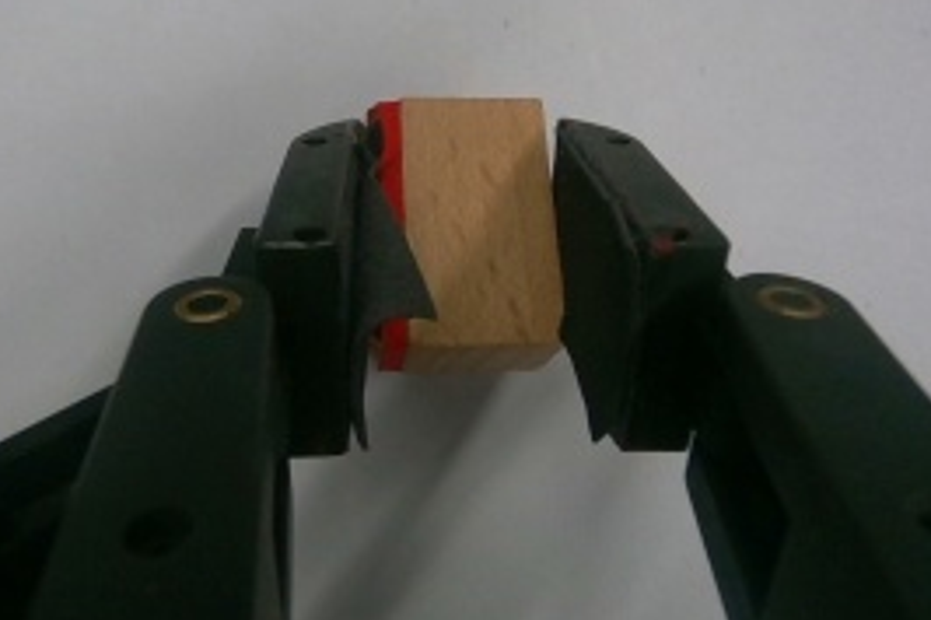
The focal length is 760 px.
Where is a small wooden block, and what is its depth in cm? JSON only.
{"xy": [477, 232], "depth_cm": 9.7}
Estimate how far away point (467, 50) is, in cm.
13.1
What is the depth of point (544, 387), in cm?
11.5
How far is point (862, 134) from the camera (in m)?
0.135
